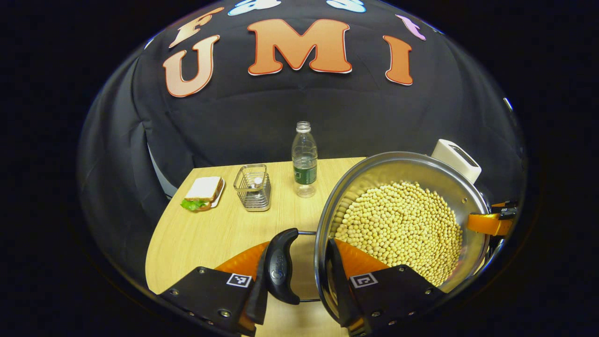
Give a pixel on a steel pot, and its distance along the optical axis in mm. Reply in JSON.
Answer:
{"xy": [374, 168], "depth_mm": 184}

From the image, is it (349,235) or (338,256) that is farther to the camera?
(349,235)

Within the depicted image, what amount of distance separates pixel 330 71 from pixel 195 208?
71.2cm

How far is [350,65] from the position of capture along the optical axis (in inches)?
15.70

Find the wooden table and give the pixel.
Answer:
[210, 234]

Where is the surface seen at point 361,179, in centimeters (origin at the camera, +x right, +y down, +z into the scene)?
(8.2, 1.2, 18.3)

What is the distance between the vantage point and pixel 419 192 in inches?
7.63

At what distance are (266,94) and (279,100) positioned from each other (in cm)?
5.6

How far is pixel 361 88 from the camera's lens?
462 mm

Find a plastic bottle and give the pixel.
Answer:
(304, 159)

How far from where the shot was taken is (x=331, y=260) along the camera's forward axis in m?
0.096

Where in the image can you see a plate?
(216, 200)

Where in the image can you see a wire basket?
(252, 187)

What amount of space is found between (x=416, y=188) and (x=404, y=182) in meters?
0.029

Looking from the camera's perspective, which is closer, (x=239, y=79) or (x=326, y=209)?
(x=326, y=209)

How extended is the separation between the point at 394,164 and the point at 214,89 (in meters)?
0.651

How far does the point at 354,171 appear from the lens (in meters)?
0.166

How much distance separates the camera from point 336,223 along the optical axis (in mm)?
163

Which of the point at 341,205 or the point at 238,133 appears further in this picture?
the point at 238,133

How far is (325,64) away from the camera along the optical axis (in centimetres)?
40.2

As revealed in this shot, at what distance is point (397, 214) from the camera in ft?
0.570

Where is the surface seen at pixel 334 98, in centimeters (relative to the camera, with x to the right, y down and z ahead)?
(13.4, -31.5, 49.2)
